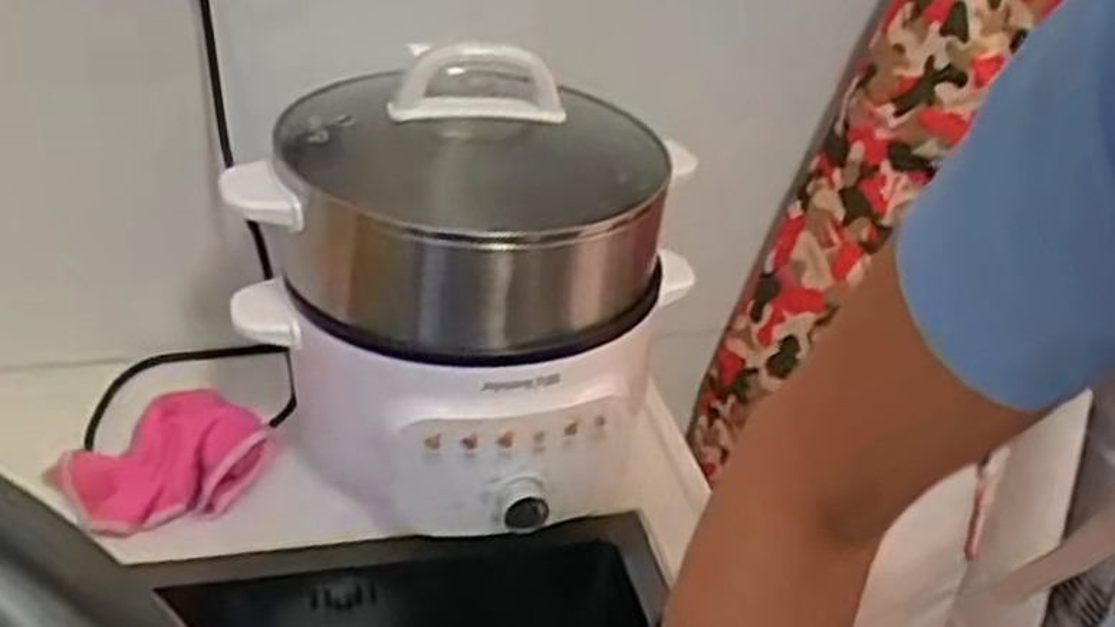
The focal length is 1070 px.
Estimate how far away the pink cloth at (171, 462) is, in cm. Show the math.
Edges: (81, 523), (256, 414)
True size ≈ 14.2 cm
Size in pixels = √((256 − 81)² + (523 − 414)²) = 206 px
Distance = focal length × true size ÷ size in pixels = 1070 × 14.2 ÷ 206 = 73.8 cm
